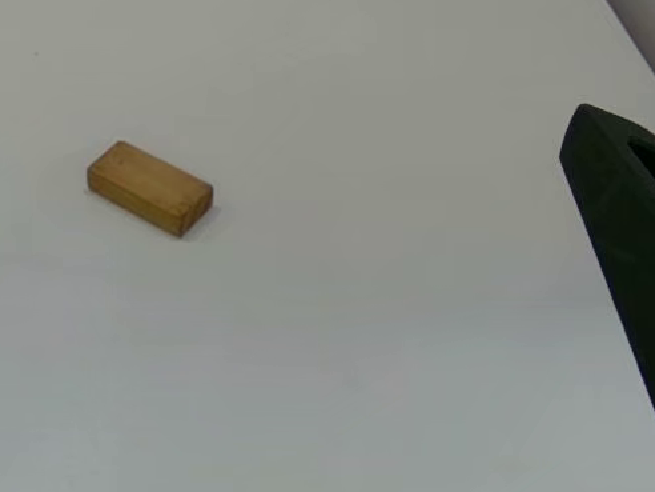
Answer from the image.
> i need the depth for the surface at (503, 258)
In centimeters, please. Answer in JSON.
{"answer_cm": 40.6}
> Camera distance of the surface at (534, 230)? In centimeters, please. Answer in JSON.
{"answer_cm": 42.3}
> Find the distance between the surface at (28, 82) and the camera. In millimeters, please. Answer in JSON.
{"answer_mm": 457}
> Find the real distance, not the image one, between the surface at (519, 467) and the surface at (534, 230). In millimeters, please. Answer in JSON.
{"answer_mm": 127}
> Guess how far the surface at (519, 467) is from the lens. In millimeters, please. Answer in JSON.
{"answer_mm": 333}
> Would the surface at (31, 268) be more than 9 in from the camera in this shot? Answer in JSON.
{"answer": true}
